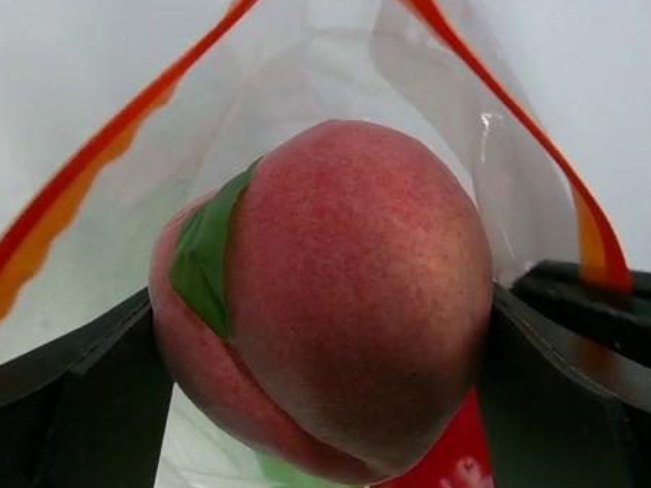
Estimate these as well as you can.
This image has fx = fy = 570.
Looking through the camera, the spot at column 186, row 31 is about 26.3 centimeters away.
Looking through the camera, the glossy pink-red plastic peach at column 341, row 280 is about 9.8 centimeters away.
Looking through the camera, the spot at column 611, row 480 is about 7.3 centimeters away.
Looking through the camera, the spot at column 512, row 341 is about 11.0 centimeters away.
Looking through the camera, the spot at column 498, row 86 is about 31.6 centimeters away.
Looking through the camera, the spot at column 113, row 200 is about 25.4 centimeters away.
